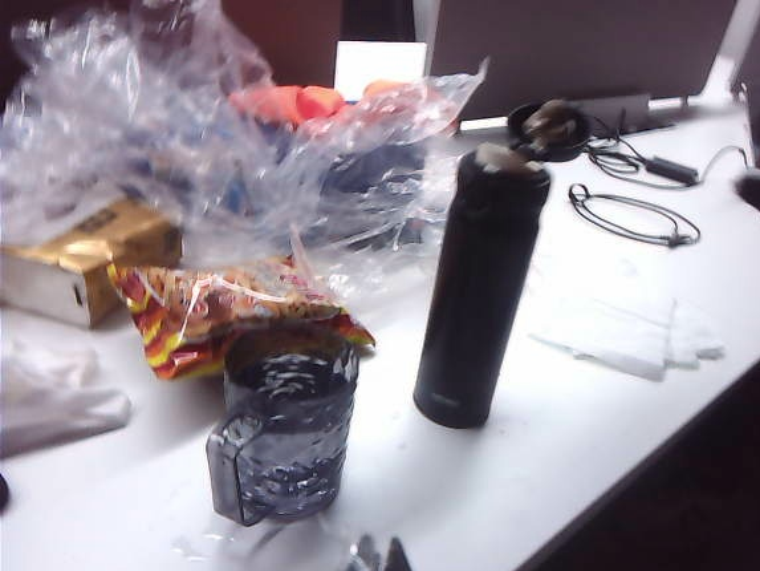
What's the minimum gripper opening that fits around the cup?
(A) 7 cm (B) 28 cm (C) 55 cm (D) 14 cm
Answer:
A
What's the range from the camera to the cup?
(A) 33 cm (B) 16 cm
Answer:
A
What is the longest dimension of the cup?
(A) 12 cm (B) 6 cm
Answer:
A
